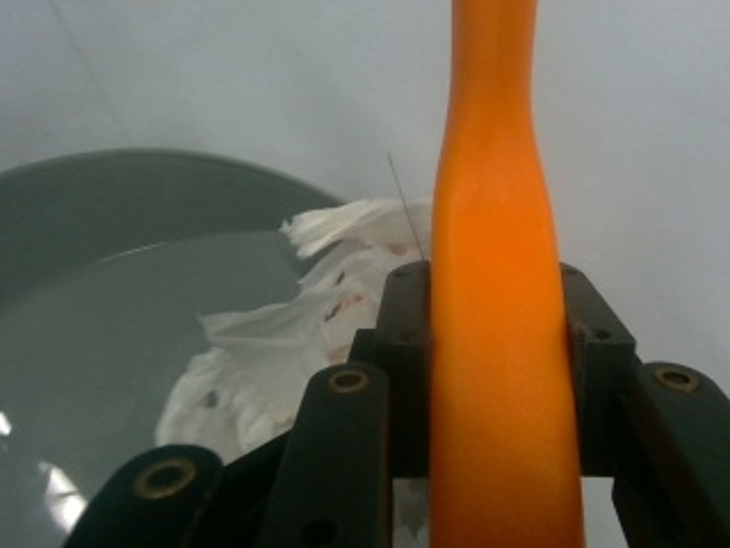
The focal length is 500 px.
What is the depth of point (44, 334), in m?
0.170
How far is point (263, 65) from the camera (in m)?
0.218
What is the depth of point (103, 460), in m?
0.150
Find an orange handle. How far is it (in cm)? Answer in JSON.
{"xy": [507, 498], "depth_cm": 6.9}
